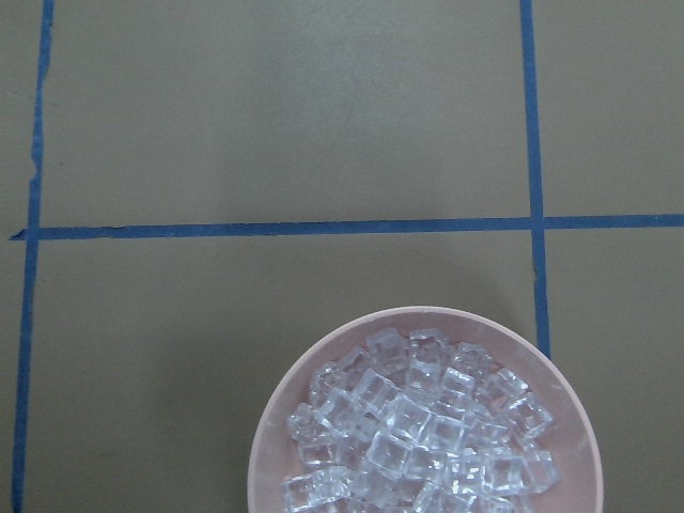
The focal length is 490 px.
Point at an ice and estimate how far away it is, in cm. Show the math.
Pixel: (388, 347)
Endpoints: (370, 355), (408, 347)
Size in pixels = sqrt((408 - 370)^2 + (355 - 347)^2) = 39 px
Actual size: about 2.7 cm
Depth = focal length * actual size / size in pixels = 490 * 2.7 / 39 = 33.9 cm
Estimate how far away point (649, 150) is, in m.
0.396
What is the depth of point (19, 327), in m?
0.390
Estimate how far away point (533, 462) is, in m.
0.319
